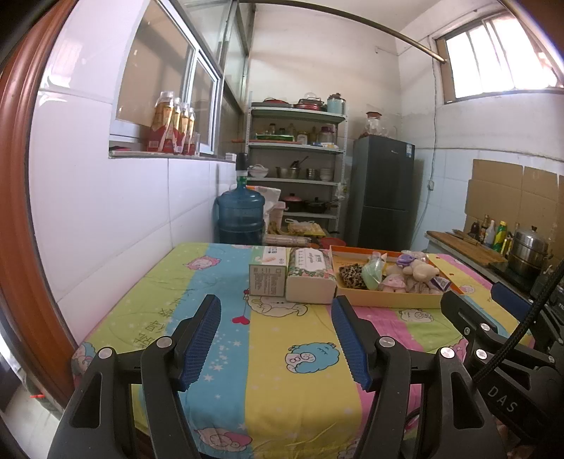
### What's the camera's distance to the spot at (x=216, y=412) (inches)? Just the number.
6.7

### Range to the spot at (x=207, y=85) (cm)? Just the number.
102.1

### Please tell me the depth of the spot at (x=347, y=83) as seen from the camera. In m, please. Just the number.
2.050

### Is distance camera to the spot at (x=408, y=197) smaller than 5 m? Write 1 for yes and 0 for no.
1

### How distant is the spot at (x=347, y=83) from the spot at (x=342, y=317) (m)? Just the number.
2.892

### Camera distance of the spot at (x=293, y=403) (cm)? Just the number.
18.9

